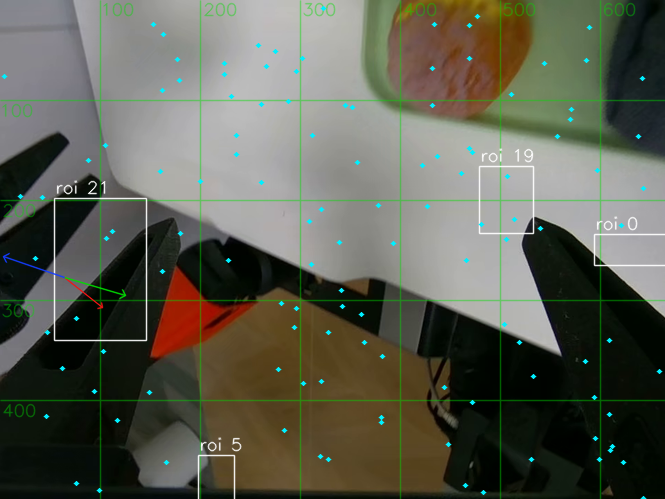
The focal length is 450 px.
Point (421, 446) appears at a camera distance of 146.8 centimetres.
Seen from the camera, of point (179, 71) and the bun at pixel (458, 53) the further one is point (179, 71).
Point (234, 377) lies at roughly 204.8 centimetres from the camera.
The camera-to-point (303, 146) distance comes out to 38.3 centimetres.
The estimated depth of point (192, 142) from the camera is 47.4 centimetres.
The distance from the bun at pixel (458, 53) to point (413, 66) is 2.3 centimetres.
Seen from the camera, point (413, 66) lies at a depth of 23.8 centimetres.
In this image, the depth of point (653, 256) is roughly 25.8 centimetres.
